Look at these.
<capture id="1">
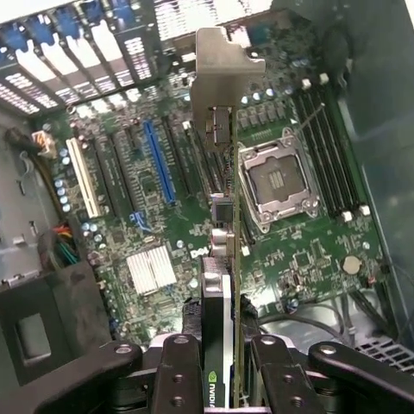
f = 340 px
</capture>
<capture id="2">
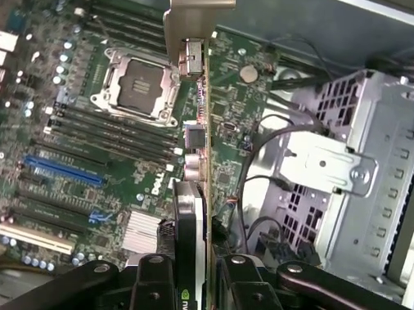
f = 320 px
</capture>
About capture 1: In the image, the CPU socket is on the right.
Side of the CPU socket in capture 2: left.
